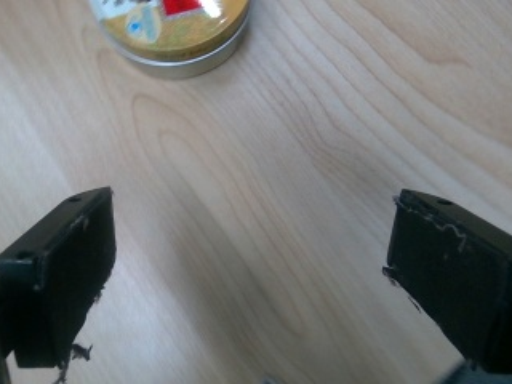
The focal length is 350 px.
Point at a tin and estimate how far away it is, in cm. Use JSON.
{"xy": [170, 31], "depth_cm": 13.8}
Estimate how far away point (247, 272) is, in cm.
14.8
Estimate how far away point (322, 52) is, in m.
0.163
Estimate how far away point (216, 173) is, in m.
0.155
